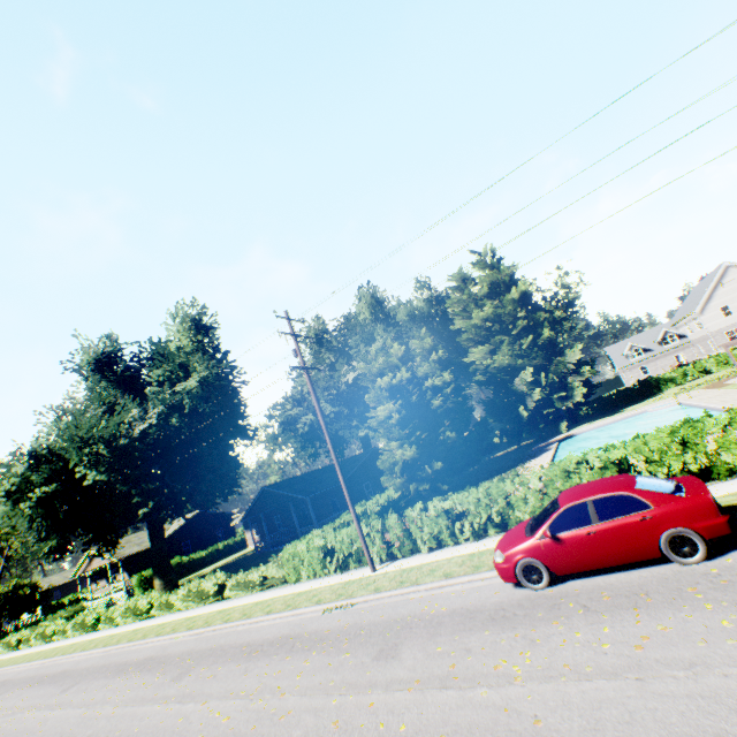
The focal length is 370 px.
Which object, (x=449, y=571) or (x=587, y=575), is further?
(x=449, y=571)

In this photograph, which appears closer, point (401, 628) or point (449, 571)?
point (401, 628)

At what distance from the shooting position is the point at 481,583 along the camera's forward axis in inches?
395

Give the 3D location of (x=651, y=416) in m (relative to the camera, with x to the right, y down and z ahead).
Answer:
(24.96, 4.22, 32.53)

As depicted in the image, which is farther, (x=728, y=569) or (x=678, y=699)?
(x=728, y=569)

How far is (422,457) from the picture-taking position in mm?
29469

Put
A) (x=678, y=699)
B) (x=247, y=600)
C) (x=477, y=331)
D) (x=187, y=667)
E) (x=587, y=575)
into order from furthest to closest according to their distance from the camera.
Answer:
(x=477, y=331) → (x=247, y=600) → (x=187, y=667) → (x=587, y=575) → (x=678, y=699)

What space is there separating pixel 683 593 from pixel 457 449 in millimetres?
24326

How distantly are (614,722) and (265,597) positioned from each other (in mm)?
16379

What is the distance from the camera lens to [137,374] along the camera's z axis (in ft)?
97.3

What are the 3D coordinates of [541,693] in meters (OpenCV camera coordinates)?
(2.55, 4.78, 5.41)

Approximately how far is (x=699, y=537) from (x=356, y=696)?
730 centimetres

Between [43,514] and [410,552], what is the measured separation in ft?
88.2

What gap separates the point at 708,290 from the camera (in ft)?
163

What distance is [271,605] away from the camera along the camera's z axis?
15539 mm

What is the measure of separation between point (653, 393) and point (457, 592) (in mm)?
48928

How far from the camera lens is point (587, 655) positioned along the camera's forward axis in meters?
5.82

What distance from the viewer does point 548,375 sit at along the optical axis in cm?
4056

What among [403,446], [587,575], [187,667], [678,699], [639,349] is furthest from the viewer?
[639,349]

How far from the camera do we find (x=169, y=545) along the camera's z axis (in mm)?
45219

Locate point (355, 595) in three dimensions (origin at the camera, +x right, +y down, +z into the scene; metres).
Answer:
(-0.45, 7.78, 12.60)

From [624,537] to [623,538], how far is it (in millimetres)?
34

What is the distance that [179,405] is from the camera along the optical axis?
90.6 ft
